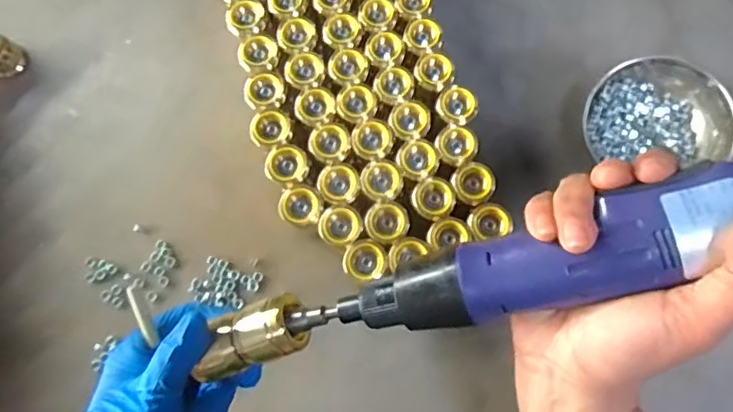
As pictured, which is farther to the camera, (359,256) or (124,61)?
(124,61)

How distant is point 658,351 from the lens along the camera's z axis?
22.7 centimetres

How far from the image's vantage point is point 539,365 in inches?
10.47

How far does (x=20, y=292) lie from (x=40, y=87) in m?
0.175

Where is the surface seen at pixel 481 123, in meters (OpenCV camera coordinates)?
(0.101, -0.072, 0.472)

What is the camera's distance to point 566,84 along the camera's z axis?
0.481 metres

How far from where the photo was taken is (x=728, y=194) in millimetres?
218

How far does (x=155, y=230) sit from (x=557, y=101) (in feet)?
1.186

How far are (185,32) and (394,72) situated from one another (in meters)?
0.211

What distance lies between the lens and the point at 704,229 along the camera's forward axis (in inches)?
8.58

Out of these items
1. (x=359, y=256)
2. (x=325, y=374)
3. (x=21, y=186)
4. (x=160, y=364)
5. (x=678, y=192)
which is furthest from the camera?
(x=21, y=186)

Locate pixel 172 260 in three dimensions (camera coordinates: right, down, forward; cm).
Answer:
(-15.5, 4.2, 47.6)

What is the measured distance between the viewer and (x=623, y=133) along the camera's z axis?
0.445 metres

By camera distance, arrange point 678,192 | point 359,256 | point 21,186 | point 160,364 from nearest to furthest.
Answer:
point 678,192
point 160,364
point 359,256
point 21,186

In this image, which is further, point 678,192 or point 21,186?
point 21,186

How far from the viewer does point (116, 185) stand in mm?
494

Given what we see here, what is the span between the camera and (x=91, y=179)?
0.494 metres

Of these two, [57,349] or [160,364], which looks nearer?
[160,364]

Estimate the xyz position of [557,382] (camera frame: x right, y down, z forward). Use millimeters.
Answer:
(88, 79, 260)

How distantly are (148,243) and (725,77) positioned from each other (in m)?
0.523

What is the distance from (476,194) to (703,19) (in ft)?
0.950

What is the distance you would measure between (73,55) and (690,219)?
0.506 metres

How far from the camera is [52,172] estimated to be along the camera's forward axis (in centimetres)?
50.0
